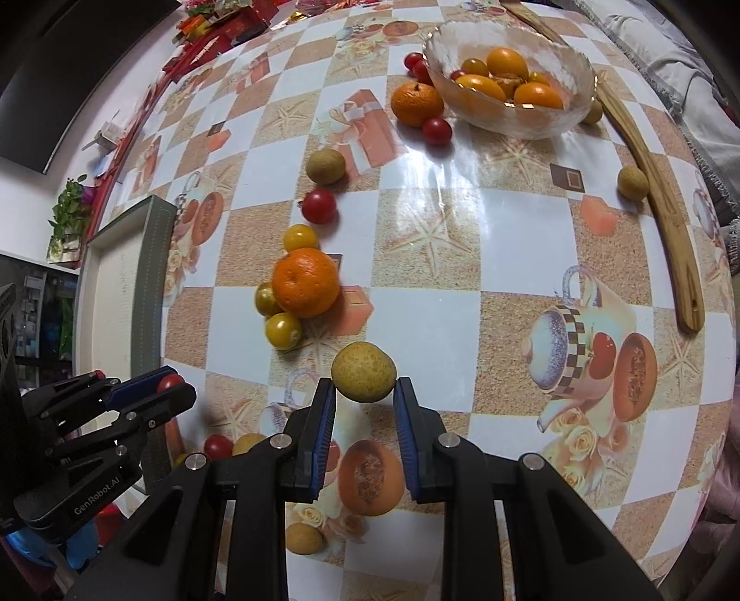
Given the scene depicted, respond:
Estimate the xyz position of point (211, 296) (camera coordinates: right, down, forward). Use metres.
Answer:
(-0.120, -0.015, 0.202)

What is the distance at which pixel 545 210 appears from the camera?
0.455ft

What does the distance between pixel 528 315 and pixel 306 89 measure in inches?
10.78

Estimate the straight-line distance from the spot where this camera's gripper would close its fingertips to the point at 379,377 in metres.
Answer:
0.025

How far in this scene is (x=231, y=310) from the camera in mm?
193

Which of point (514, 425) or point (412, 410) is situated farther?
point (514, 425)

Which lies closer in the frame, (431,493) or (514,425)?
(431,493)

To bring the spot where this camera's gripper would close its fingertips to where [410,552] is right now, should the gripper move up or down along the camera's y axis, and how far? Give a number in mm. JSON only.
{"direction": "down", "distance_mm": 115}

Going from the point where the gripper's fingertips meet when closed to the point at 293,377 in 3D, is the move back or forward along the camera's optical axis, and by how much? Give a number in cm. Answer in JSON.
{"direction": "forward", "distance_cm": 4.2}

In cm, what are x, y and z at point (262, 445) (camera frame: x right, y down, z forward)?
(-3.0, 3.9, 7.6)

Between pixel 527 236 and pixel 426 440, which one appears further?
pixel 527 236

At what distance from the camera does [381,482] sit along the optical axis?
14.6cm

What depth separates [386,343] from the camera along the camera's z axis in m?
0.157

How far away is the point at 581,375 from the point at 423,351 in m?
0.094

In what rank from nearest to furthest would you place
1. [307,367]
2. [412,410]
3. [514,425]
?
1. [412,410]
2. [514,425]
3. [307,367]

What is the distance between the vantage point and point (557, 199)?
13.7 cm

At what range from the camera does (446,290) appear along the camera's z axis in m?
0.152

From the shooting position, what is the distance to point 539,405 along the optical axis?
0.127 m

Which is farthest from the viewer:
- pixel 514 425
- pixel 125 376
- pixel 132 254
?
pixel 132 254

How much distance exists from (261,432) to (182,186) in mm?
265

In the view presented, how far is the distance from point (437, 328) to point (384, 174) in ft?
0.347

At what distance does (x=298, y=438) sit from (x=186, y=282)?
201 mm

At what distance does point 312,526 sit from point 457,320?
16.5 cm

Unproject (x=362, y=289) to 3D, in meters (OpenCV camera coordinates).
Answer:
(0.000, -0.015, 0.166)

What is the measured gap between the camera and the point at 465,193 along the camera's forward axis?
155 millimetres

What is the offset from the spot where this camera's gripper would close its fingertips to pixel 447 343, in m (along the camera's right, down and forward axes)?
(0.044, -0.022, 0.018)

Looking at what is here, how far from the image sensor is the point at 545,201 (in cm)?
13.9
